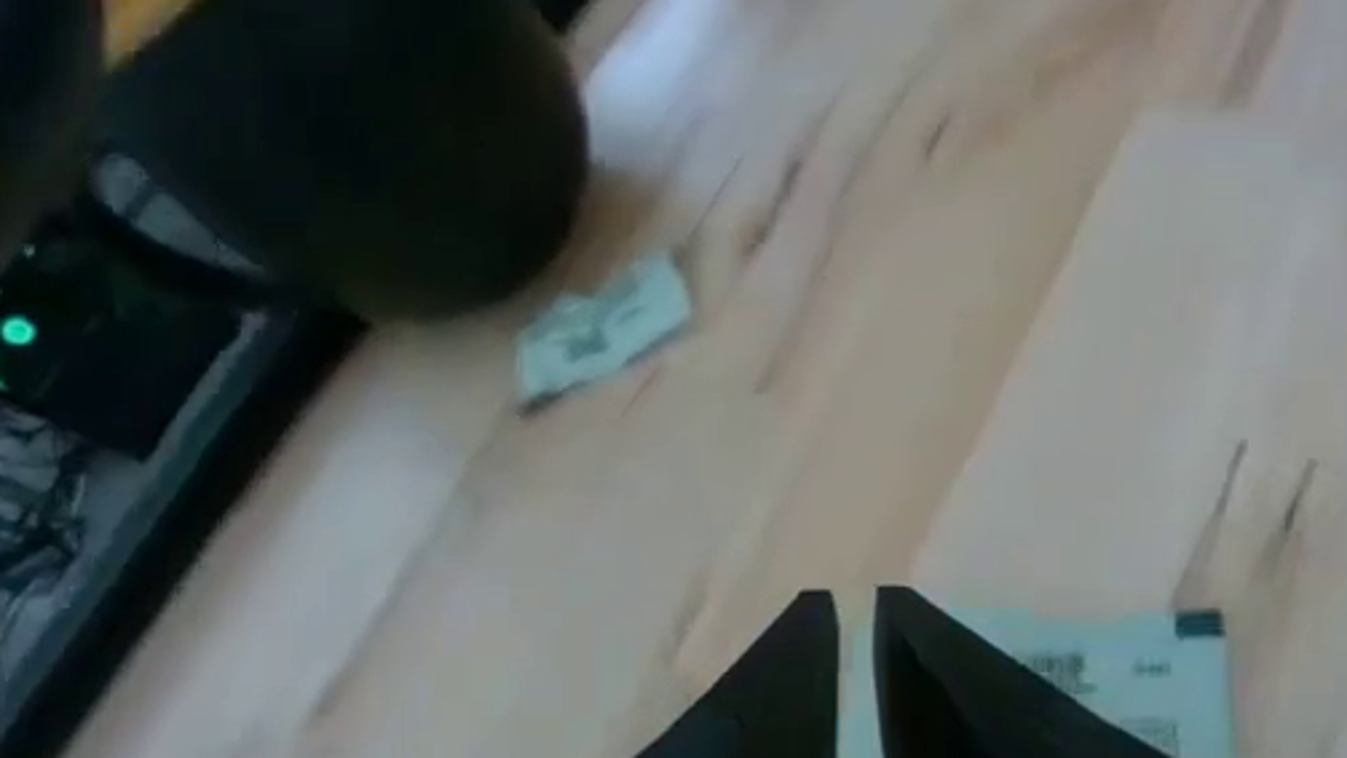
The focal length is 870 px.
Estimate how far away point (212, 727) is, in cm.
23.4
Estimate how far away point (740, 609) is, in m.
0.172
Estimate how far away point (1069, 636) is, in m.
0.141
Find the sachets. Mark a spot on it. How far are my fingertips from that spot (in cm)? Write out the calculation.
Where the fingertips would meet: at (863, 628), depth ≈ 11.0 cm
Sachets: at (601, 333), depth ≈ 22.7 cm
Ahead = object depth - fingertip depth = 22.7 - 11.0 = 11.7 cm
Right of the fingertips ≈ -5.8 cm
Down from the fingertips ≈ -5.7 cm
Total distance = √(ahead² + right² + down²) = √(11.7² + (-5.8)² + (-5.7)²) = 14.2 cm
